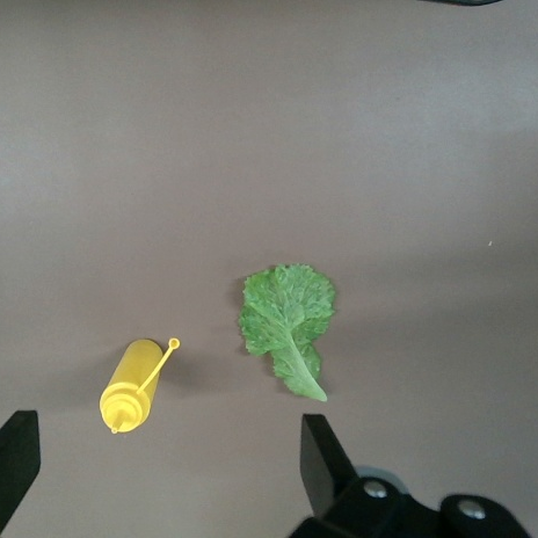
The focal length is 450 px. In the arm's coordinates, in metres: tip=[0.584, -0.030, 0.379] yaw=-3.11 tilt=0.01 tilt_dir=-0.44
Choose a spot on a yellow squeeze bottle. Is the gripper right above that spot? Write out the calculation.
Yellow squeeze bottle: at (132, 386)
Spot straight below the gripper: (193, 275)
Error right in the picture ≈ -0.057 m
Error up in the picture ≈ -0.085 m
Picture right, in the arm's axes = (cos(yaw), sin(yaw)) = (cos(-3.11), sin(-3.11)) = (-1.000, -0.032)
Picture up, in the arm's axes = (-sin(yaw), cos(yaw)) = (0.032, -1.000)
Move = error right × picture right + error up × picture up = -0.057 × (-1.000, -0.032) + (-0.085) × (0.032, -1.000) = (0.054, 0.087) m
Goal = tip + move = (0.584, -0.030) + (0.054, 0.087) = (0.638, 0.057) m
Distance to move = √(0.054² + 0.087²) = 0.102 m
Lined up (within 0.02 m)? 0.102 ≥ 0.02, so no
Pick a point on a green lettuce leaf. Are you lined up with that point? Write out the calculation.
Green lettuce leaf: at (288, 319)
Spot straight below the gripper: (193, 275)
Error right in the picture ≈ 0.110 m
Error up in the picture ≈ -0.052 m
Picture right, in the arm's axes = (cos(yaw), sin(yaw)) = (cos(-3.11), sin(-3.11)) = (-1.000, -0.032)
Picture up, in the arm's axes = (-sin(yaw), cos(yaw)) = (0.032, -1.000)
Move = error right × picture right + error up × picture up = 0.110 × (-1.000, -0.032) + (-0.052) × (0.032, -1.000) = (-0.112, 0.048) m
Goal = tip + move = (0.584, -0.030) + (-0.112, 0.048) = (0.472, 0.018) m
Distance to move = √((-0.112)² + 0.048²) = 0.122 m
Lined up (within 0.02 m)? 0.122 ≥ 0.02, so no
